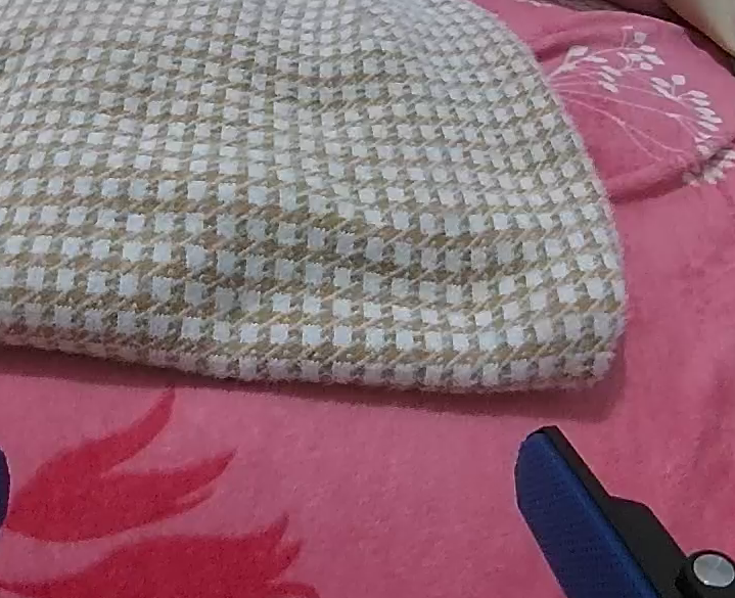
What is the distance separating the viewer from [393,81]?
29.1 cm

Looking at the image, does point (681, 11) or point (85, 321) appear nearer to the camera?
point (85, 321)

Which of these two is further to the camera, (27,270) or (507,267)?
(507,267)

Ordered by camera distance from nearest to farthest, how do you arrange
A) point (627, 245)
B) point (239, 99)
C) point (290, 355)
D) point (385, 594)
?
point (385, 594) → point (290, 355) → point (239, 99) → point (627, 245)

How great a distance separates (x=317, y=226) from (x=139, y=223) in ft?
0.221

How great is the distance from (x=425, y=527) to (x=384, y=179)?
0.140 metres

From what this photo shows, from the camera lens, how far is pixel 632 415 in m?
0.246

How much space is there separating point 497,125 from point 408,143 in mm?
52

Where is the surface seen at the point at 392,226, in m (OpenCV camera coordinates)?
(0.010, -0.028, 0.247)

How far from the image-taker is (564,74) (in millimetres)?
401

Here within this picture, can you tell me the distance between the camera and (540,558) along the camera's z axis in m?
0.206

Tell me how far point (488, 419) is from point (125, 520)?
5.37 inches

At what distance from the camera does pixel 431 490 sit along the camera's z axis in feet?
0.708

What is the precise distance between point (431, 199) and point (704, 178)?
9.34 inches

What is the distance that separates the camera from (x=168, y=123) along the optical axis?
25.4 centimetres

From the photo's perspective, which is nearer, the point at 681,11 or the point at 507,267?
the point at 507,267

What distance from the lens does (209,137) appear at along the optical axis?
9.92 inches

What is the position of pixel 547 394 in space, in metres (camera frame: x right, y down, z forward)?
(0.073, 0.038, 0.246)

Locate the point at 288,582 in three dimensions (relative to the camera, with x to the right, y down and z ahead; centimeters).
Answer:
(-2.3, 9.2, 19.0)

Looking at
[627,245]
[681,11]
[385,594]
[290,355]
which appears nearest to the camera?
[385,594]

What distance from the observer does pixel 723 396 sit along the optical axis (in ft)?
0.843

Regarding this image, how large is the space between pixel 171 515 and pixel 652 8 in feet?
1.973

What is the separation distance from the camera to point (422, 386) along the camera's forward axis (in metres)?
0.233
